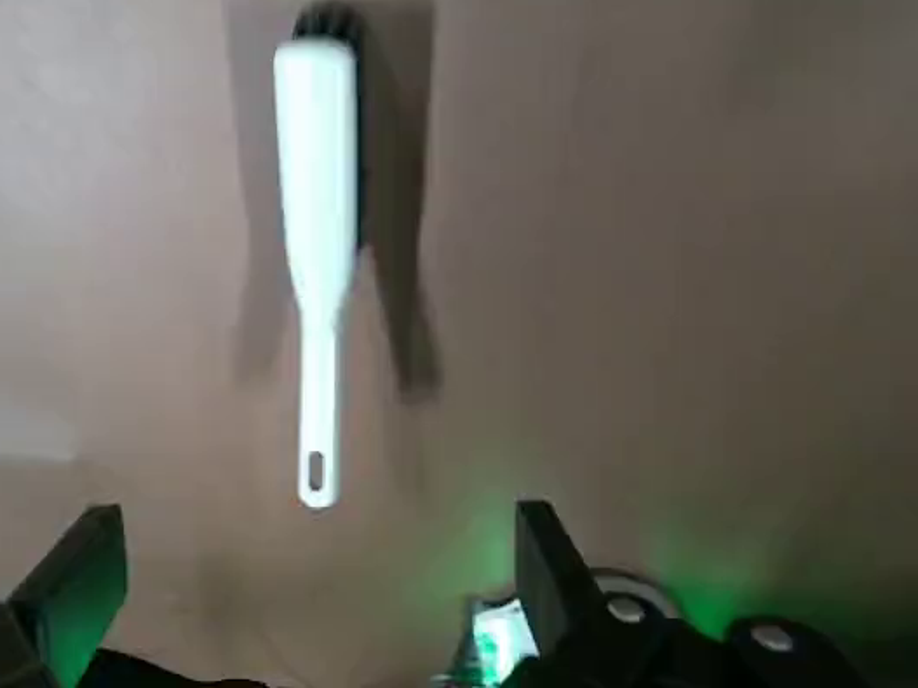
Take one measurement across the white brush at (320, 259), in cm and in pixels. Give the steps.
Real size ≈ 3.6 cm
Endpoints: (289, 261), (355, 257)
Size in pixels = √((355 - 289)² + (261 - 257)²) = 66 px
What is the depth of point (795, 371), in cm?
43.4
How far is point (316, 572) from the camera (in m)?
0.605
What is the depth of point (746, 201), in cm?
37.8
